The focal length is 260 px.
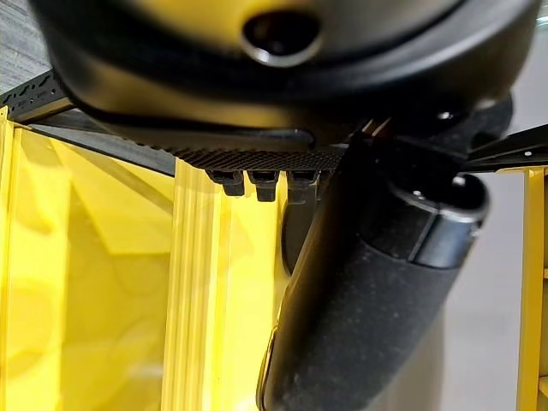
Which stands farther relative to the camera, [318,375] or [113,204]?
[113,204]

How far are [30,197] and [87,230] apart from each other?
101 millimetres

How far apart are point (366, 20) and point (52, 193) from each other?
1.792 ft

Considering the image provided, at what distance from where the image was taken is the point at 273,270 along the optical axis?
31.3 centimetres

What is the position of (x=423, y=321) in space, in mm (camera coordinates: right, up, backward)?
(35, -27, -65)

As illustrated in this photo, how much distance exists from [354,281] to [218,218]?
0.593 feet

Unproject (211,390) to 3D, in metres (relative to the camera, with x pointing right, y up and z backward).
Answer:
(-0.062, -0.150, -0.223)

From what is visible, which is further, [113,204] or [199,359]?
[113,204]

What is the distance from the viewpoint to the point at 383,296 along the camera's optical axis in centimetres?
6.4

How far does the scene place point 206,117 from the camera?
5.4cm

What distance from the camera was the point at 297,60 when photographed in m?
0.045

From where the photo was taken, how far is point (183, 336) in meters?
0.232

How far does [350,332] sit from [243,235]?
19.4 cm

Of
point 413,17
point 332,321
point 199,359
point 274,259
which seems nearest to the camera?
point 413,17

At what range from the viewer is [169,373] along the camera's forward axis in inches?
9.33

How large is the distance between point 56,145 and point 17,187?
0.298 feet

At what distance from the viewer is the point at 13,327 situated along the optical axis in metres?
0.374

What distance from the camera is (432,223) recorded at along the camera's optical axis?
54 millimetres

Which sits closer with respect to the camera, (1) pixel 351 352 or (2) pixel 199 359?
(1) pixel 351 352

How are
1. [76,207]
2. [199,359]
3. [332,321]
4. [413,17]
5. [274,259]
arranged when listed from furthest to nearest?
[76,207] → [274,259] → [199,359] → [332,321] → [413,17]

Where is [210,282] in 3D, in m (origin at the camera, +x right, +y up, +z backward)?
(-0.064, -0.058, -0.224)

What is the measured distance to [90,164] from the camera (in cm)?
48.4
